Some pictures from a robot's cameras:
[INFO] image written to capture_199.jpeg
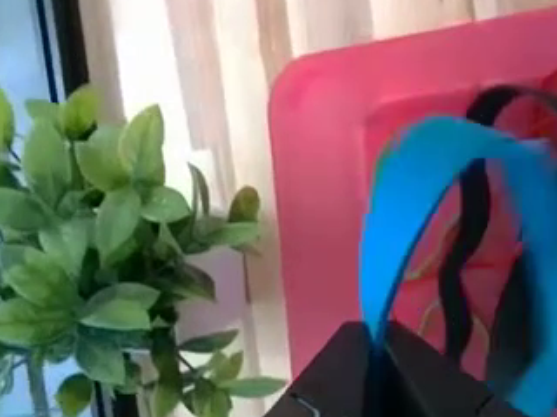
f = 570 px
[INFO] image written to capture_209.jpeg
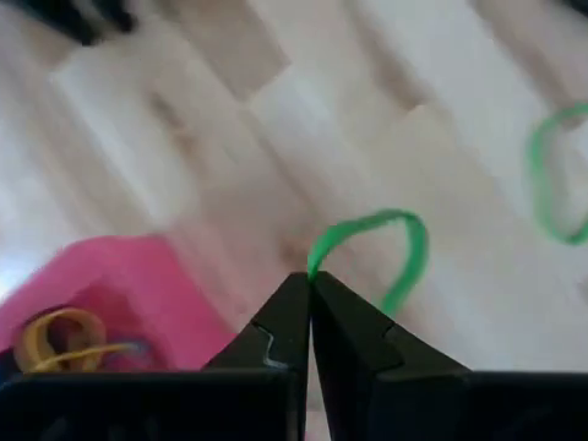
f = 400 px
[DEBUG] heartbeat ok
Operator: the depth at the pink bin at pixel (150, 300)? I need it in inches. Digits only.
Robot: 10.4
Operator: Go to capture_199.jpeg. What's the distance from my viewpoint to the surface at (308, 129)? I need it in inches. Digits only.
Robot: 9.4
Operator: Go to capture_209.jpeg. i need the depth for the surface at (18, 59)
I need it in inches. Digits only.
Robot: 10.4
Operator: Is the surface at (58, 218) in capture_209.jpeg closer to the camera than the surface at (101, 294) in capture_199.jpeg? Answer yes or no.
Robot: no
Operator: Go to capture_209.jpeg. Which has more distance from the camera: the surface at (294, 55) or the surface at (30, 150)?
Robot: surface at (30, 150)
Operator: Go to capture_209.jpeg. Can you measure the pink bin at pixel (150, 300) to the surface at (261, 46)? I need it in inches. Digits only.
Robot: 7.0
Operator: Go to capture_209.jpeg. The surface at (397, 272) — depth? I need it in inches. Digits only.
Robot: 9.0
